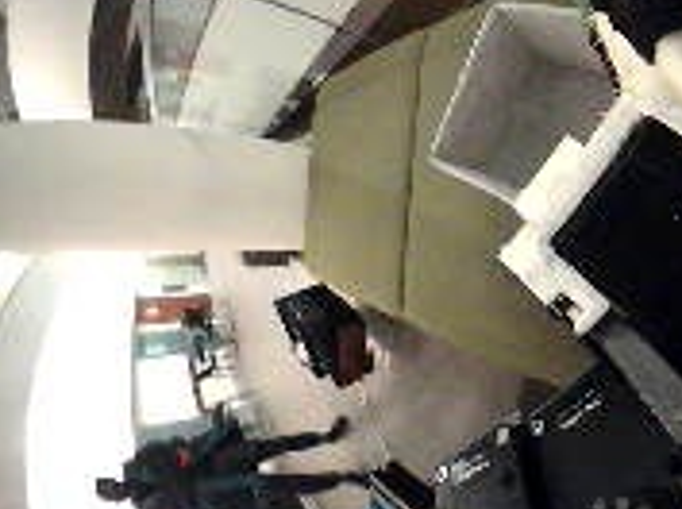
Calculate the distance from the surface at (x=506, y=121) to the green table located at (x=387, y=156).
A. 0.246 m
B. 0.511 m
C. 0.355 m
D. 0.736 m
C
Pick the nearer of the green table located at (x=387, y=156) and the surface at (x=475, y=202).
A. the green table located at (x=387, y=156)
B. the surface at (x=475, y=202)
B
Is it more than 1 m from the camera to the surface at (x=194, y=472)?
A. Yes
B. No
A
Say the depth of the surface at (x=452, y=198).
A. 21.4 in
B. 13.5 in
A
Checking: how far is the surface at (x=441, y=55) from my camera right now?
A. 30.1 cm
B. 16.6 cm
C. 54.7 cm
C
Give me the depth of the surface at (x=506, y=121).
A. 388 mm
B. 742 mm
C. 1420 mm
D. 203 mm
A
